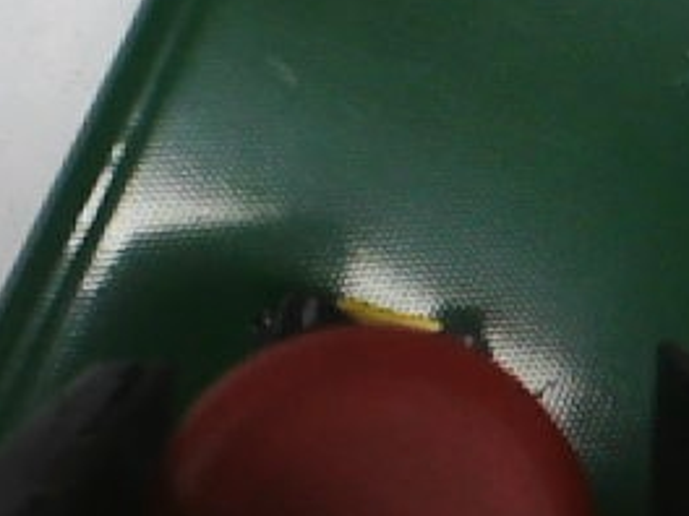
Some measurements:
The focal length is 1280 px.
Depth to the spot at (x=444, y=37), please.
The picture puts the spot at (x=444, y=37) at a depth of 18.5 centimeters.
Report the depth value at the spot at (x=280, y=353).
The depth at the spot at (x=280, y=353) is 11.4 centimeters.
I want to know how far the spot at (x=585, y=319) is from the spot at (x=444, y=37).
The distance of the spot at (x=585, y=319) from the spot at (x=444, y=37) is about 4.6 centimeters.
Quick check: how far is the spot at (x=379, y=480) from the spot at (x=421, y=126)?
From the spot at (x=379, y=480) to the spot at (x=421, y=126) it is 8.7 centimeters.
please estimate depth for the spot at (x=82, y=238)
From where the picture was taken, the spot at (x=82, y=238) is about 18.4 centimeters away.
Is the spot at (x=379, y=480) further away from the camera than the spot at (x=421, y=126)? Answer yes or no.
no
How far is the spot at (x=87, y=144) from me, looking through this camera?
The distance between the lens and the spot at (x=87, y=144) is 18.7 centimeters.
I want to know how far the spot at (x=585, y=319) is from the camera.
The spot at (x=585, y=319) appears at a camera distance of 18.6 centimeters.
